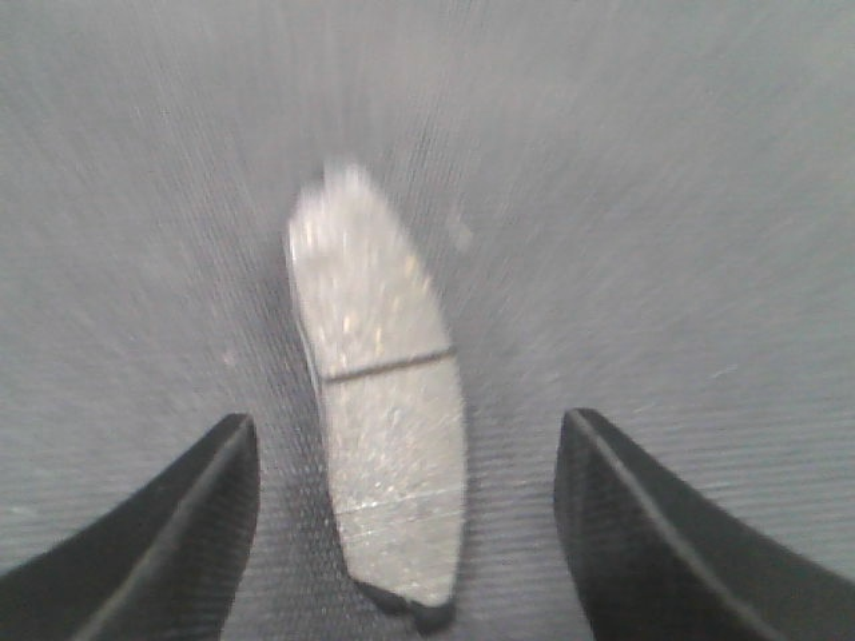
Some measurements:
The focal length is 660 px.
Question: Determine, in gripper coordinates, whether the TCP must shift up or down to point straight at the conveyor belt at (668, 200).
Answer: up

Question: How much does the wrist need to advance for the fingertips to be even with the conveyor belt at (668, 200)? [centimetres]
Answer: 8.6

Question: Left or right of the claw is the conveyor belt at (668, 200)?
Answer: right

